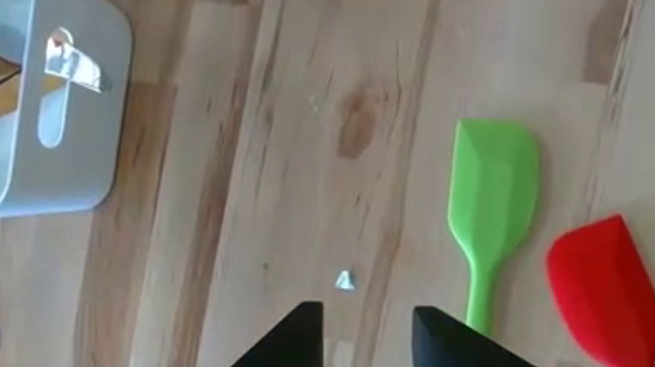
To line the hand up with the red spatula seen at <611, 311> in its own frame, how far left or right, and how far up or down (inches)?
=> right: 4.7 in / down: 2.2 in
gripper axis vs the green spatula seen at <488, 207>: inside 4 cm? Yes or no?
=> no
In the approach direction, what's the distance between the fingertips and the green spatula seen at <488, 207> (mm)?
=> 151 mm
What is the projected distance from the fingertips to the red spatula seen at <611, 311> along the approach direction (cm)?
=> 12.0 cm
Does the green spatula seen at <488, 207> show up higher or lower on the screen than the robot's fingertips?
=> higher
